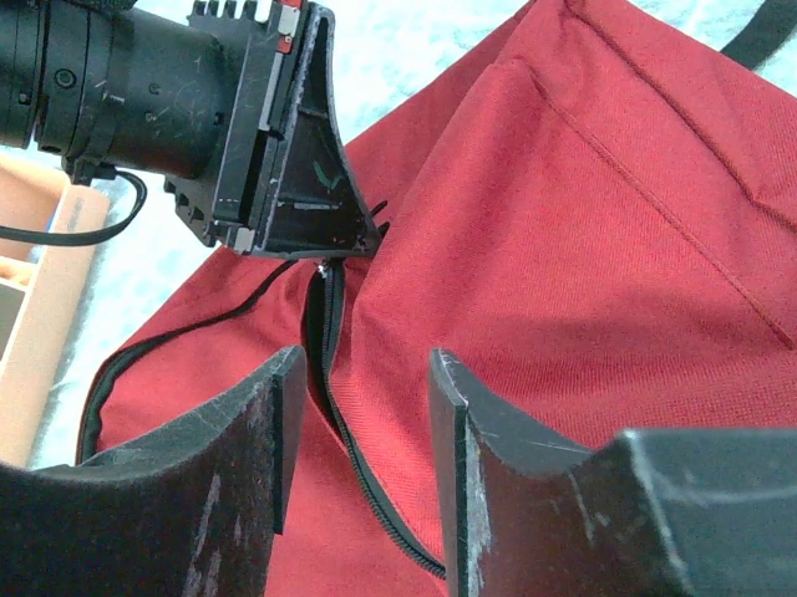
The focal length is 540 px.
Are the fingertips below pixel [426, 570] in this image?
No.

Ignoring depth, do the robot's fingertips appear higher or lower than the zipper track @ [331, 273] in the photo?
Lower.

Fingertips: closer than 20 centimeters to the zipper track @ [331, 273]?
Yes.

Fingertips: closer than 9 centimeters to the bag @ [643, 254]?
No.

